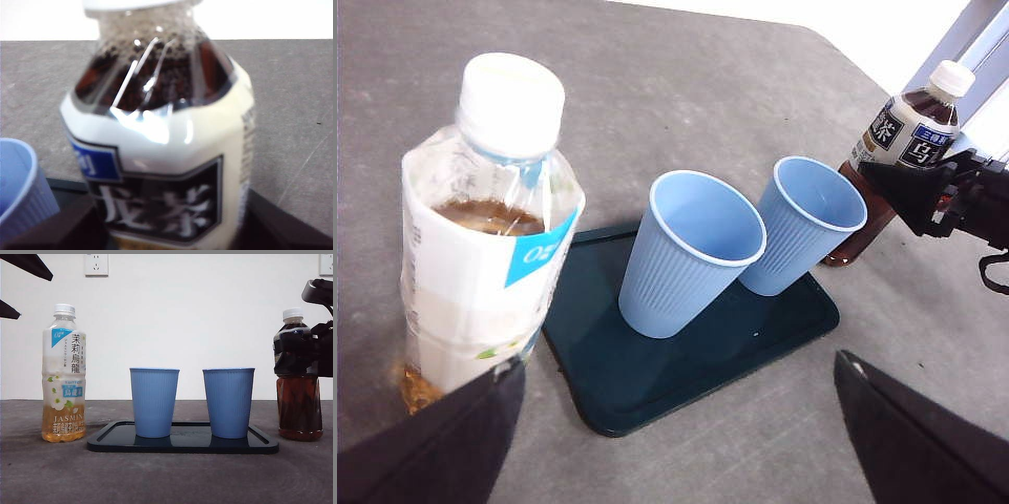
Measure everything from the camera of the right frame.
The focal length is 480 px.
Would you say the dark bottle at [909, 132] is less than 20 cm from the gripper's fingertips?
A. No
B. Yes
A. No

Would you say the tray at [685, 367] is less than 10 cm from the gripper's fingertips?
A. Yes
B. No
B. No

